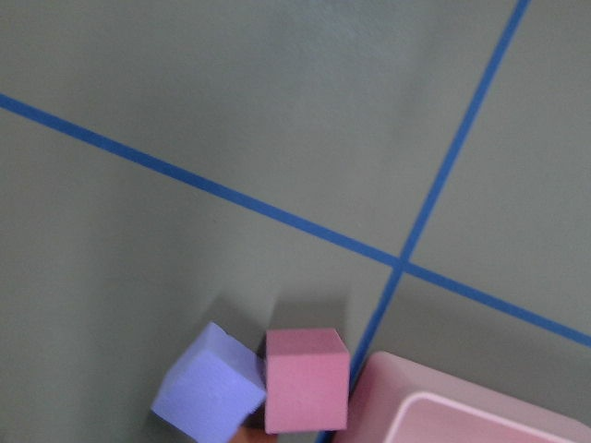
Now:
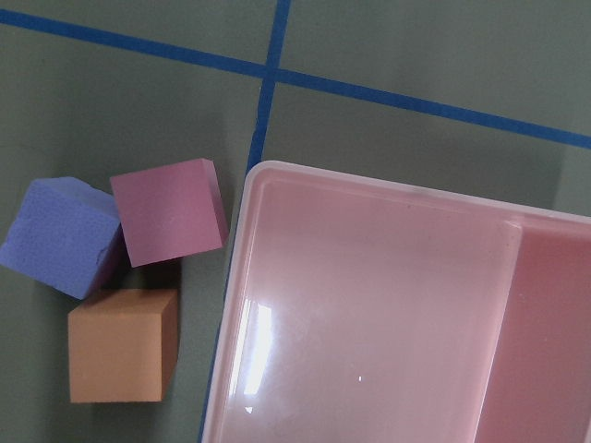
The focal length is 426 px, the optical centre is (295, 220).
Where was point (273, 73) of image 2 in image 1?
[403, 265]
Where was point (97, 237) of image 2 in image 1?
[243, 404]
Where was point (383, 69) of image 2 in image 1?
[494, 279]
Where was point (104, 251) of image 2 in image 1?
[246, 416]
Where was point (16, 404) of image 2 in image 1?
out of view
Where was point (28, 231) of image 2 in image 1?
[187, 389]
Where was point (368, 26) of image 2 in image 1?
[490, 241]
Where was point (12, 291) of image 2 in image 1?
[132, 409]
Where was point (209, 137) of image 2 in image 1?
[336, 309]
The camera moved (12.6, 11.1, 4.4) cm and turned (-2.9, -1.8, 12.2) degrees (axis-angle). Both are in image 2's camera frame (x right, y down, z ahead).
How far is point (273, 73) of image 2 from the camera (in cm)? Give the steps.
In image 1: (403, 265)
Lens distortion: small
With the camera's turn undone = (403, 265) rotated by (2.9, 1.8, -12.2) degrees = (422, 218)
Disparity in x = 422 - 273 = 149 px
Pixels from centre = 422 - 295 = 127 px
Depth = (focal length · move right - pixels from centre · move ahead) / disparity = (426 · 12.6 - 127 · 4.4) / 149 = (5367.6 - 558.8) / 149 = 4808.8 / 149 = 32.3 cm
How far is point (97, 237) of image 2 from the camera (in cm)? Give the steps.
In image 1: (243, 404)
Lens distortion: small
With the camera's turn undone = (243, 404) rotated by (2.9, 1.8, -12.2) degrees = (294, 384)
Disparity in x = 294 - 97 = 197 px
Pixels from centre = 294 - 295 = -1 px
Depth = (focal length · move right - pixels from centre · move ahead) / disparity = (426 · 12.6 - (-1) · 4.4) / 197 = (5367.6 - (-4.4)) / 197 = 5372 / 197 = 27.3 cm
